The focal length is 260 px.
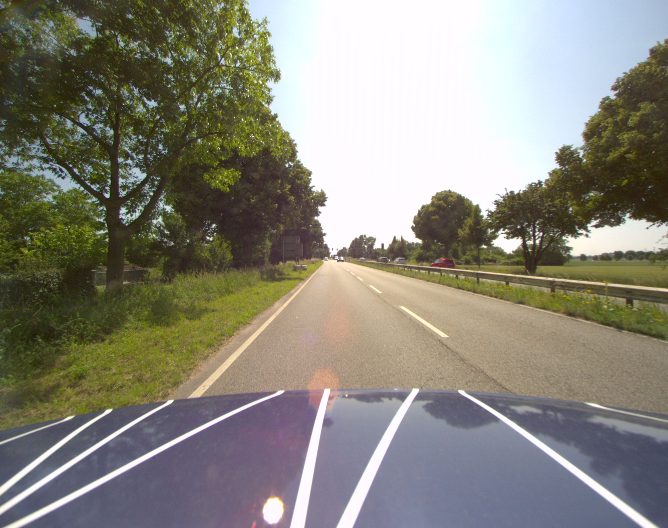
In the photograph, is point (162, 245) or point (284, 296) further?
point (162, 245)

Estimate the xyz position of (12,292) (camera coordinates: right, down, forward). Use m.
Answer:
(-14.30, 1.28, 11.28)

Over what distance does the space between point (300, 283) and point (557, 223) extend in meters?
24.4

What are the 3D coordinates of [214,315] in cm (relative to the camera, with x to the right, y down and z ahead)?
(-328, 142, 713)

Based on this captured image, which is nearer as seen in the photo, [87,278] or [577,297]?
[577,297]

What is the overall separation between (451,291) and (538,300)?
365cm

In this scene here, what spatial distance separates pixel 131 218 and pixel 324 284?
991cm

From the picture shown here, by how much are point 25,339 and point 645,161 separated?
23326 millimetres

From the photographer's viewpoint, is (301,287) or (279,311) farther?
(301,287)

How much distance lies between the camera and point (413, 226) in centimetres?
5494

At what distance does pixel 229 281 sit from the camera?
1027 cm

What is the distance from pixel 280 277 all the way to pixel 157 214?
11.3 metres

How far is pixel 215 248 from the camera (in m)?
29.4

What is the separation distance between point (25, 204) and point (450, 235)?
58.1m

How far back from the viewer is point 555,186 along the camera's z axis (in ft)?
56.9

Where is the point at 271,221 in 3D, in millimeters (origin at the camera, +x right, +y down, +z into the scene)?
(-5593, -3777, 22972)

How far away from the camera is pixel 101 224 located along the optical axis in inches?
325

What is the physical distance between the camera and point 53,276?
1287 cm

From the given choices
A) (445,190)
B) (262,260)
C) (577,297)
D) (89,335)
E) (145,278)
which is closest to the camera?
(89,335)

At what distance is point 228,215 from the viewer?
18804 millimetres

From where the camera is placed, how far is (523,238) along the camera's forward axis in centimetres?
2698

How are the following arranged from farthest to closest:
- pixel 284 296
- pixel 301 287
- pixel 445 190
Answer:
pixel 445 190, pixel 301 287, pixel 284 296

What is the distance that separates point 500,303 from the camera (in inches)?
353
